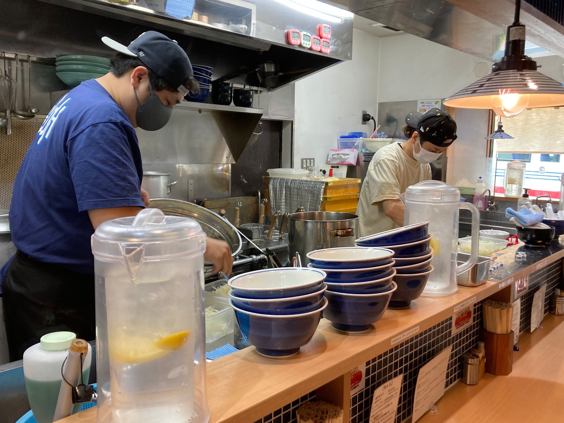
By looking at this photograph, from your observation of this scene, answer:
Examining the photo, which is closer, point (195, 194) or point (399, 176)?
point (399, 176)

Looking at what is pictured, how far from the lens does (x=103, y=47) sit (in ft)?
10.2

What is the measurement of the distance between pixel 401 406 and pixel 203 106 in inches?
103

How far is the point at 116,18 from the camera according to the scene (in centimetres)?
254

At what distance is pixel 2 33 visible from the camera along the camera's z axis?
2659 mm

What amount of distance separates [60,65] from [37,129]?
0.44 meters

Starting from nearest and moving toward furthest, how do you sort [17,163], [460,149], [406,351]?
1. [406,351]
2. [17,163]
3. [460,149]

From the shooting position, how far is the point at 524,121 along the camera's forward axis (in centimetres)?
573

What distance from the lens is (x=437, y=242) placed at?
4.56ft

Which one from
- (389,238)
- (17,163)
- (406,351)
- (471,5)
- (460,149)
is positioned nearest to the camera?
(389,238)

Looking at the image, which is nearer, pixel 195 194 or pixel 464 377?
pixel 464 377

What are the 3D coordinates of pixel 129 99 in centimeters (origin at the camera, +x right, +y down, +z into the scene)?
(-56, -41, 160)

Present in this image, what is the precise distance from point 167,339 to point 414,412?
3.39ft

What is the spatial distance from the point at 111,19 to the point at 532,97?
2.59 m

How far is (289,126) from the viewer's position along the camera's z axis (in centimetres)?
478

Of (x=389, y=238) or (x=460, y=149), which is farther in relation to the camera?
(x=460, y=149)

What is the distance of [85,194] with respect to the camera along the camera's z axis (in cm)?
128

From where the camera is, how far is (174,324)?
2.14 feet

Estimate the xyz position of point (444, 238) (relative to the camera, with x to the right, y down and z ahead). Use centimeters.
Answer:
(52, 9, 139)

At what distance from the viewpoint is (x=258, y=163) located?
4630 mm

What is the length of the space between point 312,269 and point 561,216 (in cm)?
223

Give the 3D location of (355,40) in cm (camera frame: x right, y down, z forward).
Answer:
(100, -231, 590)

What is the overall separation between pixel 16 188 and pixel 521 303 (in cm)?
229
